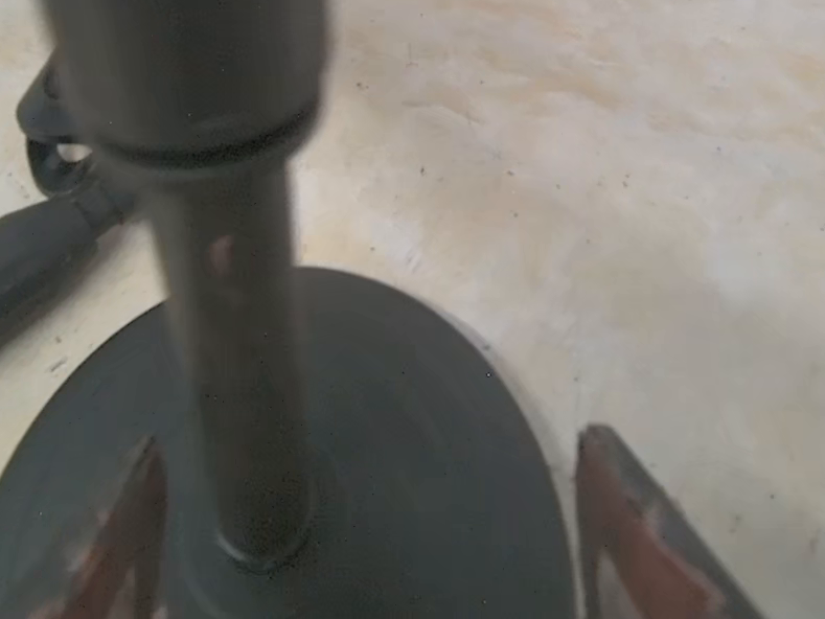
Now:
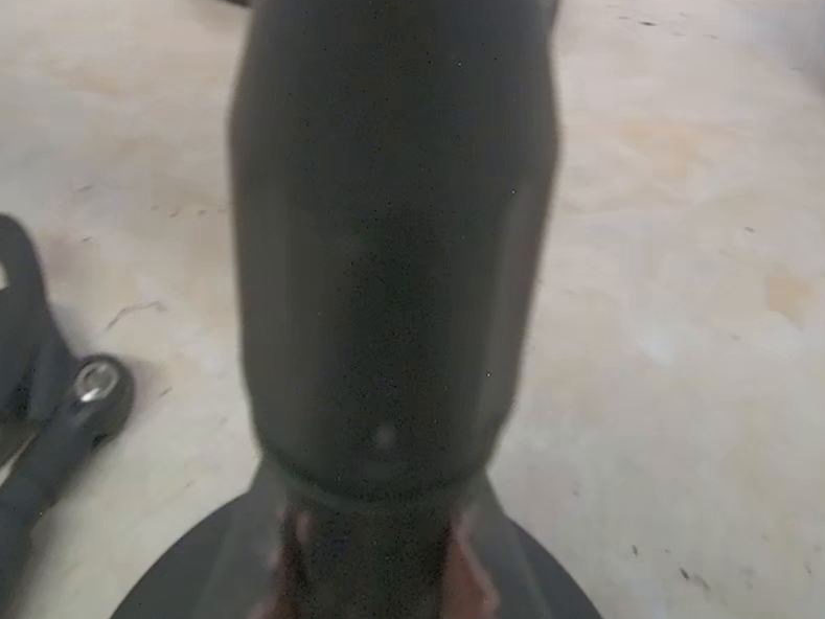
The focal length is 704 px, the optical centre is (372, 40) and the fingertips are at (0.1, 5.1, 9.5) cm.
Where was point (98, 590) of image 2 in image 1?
[139, 297]
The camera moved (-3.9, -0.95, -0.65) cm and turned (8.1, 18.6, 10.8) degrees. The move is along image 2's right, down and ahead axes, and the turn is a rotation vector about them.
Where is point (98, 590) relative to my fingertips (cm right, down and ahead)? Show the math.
In image 1: (139, 297)
Lens distortion: small
Corrected for the turn = (139, 297) rotated by (-8.1, -18.6, -10.8) degrees = (-105, 553)
Disparity in x = -105 - 98 = -203 px
Pixels from centre = -105 - 372 = -477 px
Depth = (focal length * move right - pixels from centre * move ahead) / disparity = (704 * (-3.9) - (-477) * (-0.65)) / (-203) = (-2745.6 - 310.05) / (-203) = -3055.65 / (-203) = 15.1 cm
Right of the camera: about -5.9 cm
Down from the camera: about 11.0 cm
Offset = (right, down, depth) - fingertips = (-5.9, 11.0, 15.1) - (0.1, 5.1, 9.5) = (-6.0, 5.9, 5.6) cm
Between the fingers? no
